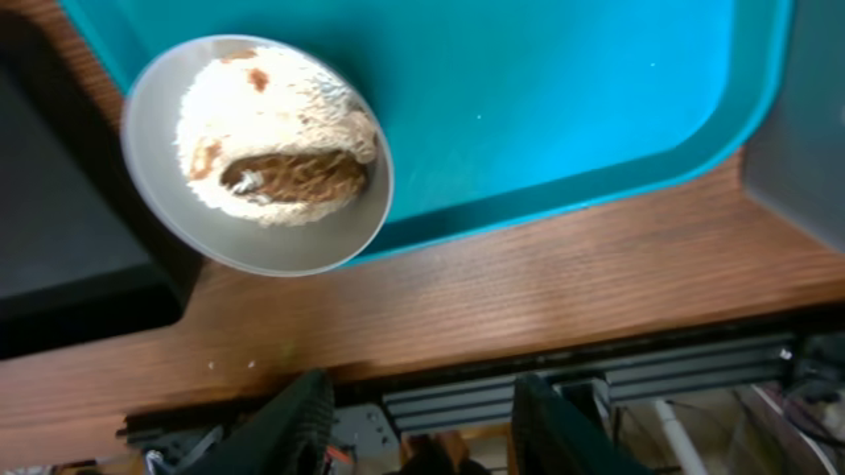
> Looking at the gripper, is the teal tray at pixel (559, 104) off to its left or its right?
Right.
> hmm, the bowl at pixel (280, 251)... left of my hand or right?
Going by the photo, left.
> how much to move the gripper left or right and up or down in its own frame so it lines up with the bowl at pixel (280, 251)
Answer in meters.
Go 0.079 meters left and 0.039 meters down.
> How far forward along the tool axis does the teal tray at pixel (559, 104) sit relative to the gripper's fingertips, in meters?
Still 0.160 meters.
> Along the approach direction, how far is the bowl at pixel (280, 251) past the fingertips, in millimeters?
Approx. 139 millimeters.
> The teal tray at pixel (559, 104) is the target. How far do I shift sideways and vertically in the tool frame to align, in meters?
Go 0.071 meters right and 0.037 meters up.
